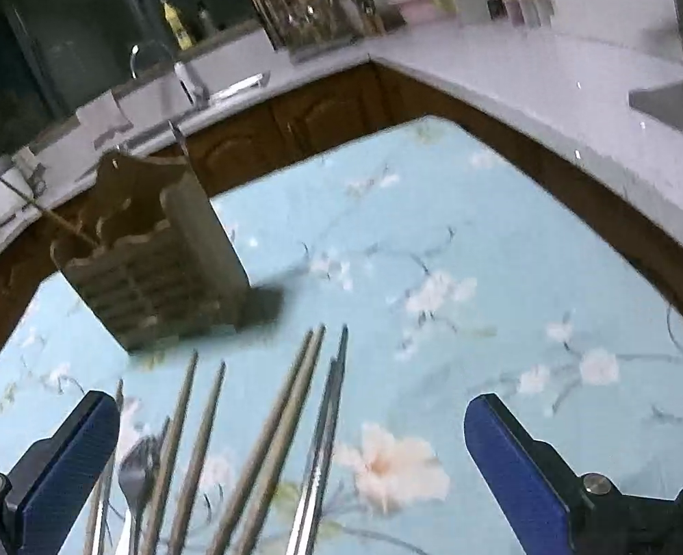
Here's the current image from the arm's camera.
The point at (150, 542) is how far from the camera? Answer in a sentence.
Seen from the camera, the point at (150, 542) lies at a depth of 0.210 m.
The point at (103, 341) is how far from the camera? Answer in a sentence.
Seen from the camera, the point at (103, 341) lies at a depth of 0.429 m.
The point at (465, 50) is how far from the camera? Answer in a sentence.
Seen from the camera, the point at (465, 50) lies at a depth of 0.748 m.
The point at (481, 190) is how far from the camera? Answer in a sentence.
Seen from the camera, the point at (481, 190) lies at a depth of 0.409 m.
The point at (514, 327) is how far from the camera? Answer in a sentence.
Seen from the camera, the point at (514, 327) lies at a depth of 0.263 m.
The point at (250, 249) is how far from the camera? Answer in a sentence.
Seen from the camera, the point at (250, 249) lies at a depth of 0.477 m.
